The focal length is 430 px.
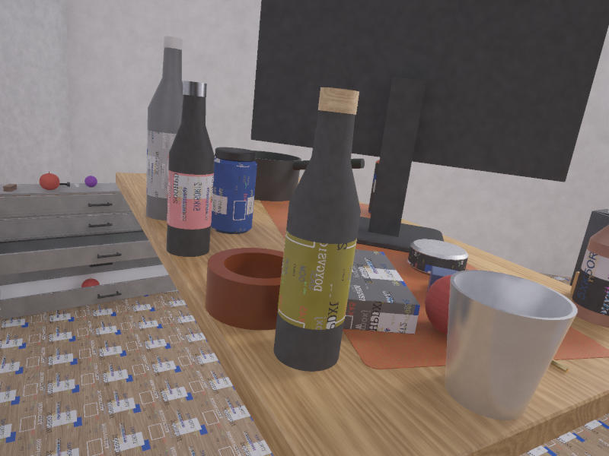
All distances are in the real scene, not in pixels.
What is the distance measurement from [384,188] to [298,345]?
1.501 ft

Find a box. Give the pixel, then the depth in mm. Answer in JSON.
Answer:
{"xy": [379, 296], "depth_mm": 445}

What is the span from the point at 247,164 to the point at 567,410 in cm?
52.0

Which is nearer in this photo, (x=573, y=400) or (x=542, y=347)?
(x=542, y=347)

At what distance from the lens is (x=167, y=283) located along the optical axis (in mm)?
2213

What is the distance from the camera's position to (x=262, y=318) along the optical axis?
41.8 centimetres

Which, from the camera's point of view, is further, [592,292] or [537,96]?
[537,96]

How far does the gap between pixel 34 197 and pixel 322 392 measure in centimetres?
196.6

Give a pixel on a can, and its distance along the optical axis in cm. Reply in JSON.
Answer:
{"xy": [436, 255], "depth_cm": 61.3}

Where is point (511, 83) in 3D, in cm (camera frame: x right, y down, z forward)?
(33.6, -23.4, 69.6)

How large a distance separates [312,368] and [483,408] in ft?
0.45

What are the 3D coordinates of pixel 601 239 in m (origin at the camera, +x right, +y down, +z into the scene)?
(0.360, 0.013, 0.518)

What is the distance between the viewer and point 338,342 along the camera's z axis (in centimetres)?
37.3

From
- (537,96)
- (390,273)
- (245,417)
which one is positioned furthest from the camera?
(245,417)

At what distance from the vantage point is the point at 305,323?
1.157 feet

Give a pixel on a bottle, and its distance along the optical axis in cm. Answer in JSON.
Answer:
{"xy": [190, 178], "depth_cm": 56.1}

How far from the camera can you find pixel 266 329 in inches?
16.64

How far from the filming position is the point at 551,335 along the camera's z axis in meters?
0.30

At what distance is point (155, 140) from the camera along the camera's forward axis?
2.334 feet

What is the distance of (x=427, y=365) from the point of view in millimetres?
393
